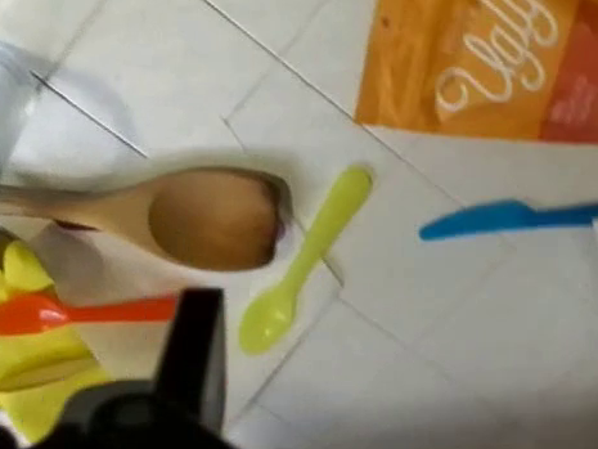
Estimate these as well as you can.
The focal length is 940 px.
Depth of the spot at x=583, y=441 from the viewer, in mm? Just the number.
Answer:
742
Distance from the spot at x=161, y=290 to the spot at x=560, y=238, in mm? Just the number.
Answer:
284
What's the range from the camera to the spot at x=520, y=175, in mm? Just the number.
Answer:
645
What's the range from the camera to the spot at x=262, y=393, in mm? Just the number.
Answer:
714
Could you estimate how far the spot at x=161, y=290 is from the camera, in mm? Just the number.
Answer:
663
